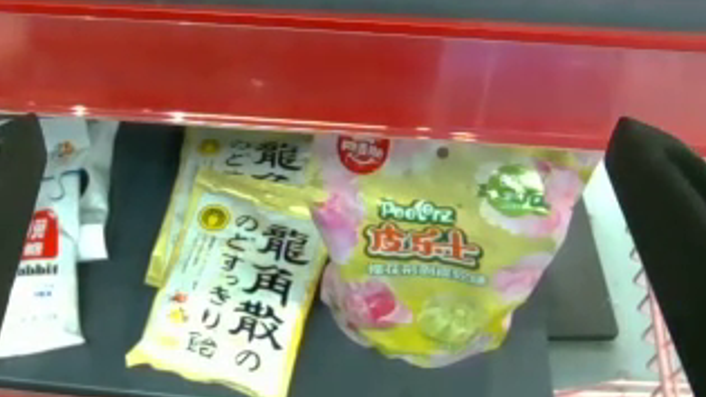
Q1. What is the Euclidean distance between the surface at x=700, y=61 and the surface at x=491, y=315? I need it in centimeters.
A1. 34.9

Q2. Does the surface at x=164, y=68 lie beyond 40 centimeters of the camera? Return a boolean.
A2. false

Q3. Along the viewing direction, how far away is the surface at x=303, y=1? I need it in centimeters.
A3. 23.1

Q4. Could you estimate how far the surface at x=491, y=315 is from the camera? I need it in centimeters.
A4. 56.5

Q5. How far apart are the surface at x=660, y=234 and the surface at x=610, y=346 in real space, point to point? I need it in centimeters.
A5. 108.0

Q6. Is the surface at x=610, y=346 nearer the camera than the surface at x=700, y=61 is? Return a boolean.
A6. false

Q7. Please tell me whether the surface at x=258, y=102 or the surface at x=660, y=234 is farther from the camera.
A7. surface at x=258, y=102

